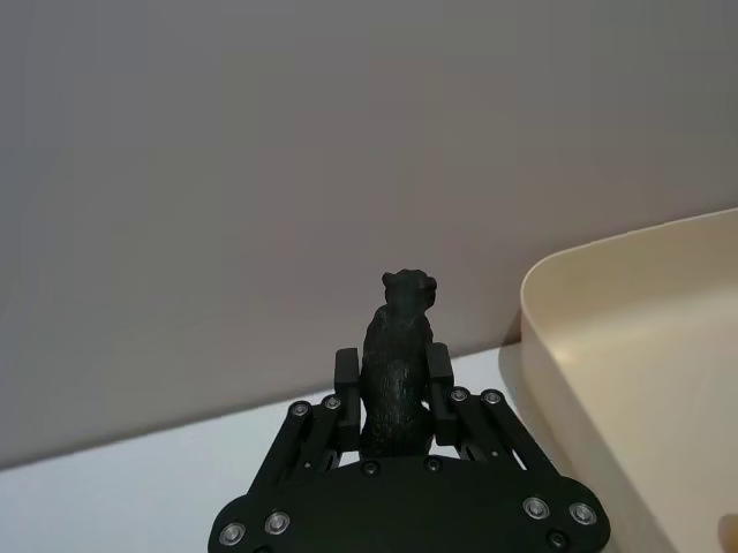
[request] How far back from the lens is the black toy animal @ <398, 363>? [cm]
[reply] The camera is 16.0 centimeters from the black toy animal @ <398, 363>.
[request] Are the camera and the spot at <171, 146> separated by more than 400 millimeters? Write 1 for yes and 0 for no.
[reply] 0
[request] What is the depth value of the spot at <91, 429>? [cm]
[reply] Close to 30.7 centimeters.
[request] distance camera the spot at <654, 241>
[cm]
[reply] I'd say 31.4 centimeters.
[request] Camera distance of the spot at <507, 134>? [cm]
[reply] 25.1 centimeters.
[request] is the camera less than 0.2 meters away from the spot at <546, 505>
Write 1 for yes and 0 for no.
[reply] 1
